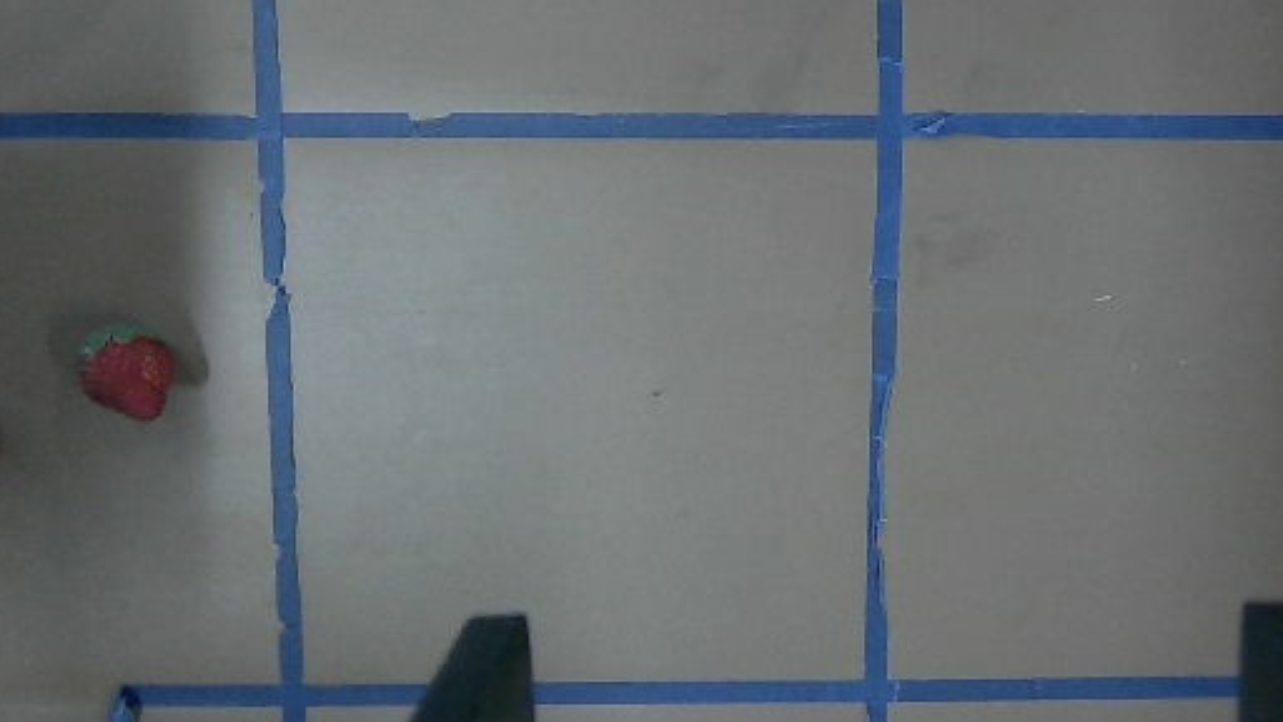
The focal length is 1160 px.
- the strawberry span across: 1.3 inches
